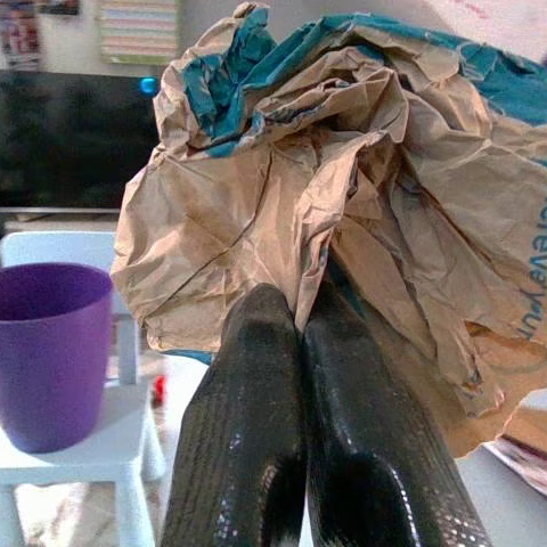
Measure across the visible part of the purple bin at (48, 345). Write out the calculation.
Physical span: about 36.2 cm
Opposite edges: (21, 265), (81, 439)
Span in pixels = sqrt((81 - 21)^2 + (439 - 265)^2) = 184 px
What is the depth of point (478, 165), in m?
0.092
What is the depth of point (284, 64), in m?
0.104
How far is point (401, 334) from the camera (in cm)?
10.8
